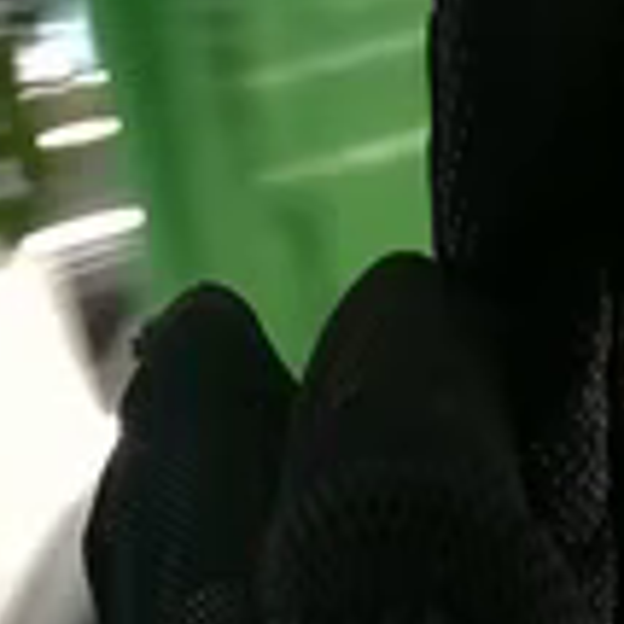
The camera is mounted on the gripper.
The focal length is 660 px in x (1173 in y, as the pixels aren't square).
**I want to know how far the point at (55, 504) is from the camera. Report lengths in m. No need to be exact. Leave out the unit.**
3.35

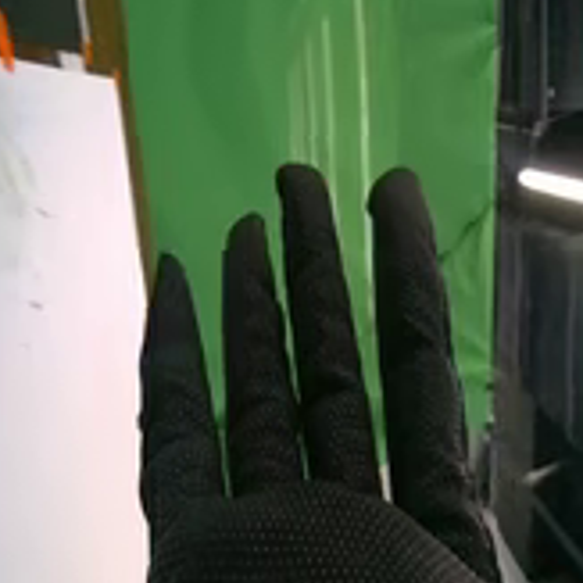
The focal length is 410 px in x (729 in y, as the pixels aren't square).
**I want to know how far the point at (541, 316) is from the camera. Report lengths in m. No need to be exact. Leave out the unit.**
2.19

